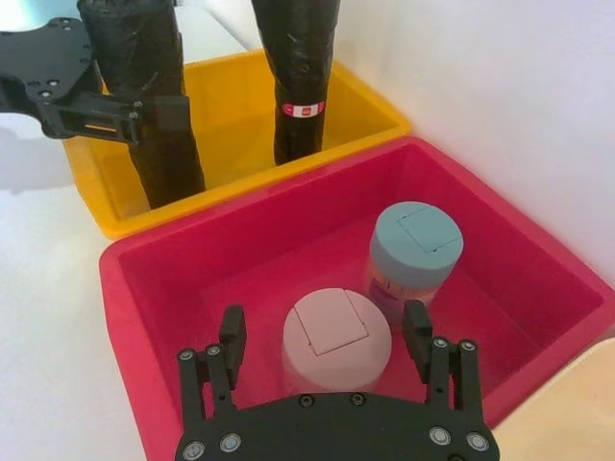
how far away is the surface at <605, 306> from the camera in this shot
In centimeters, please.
20.0
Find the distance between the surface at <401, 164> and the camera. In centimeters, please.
29.9
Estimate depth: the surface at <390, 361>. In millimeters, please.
235
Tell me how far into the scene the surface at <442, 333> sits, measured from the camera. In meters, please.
0.259
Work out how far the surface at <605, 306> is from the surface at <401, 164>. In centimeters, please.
16.0
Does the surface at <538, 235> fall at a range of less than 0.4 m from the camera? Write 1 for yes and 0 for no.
1
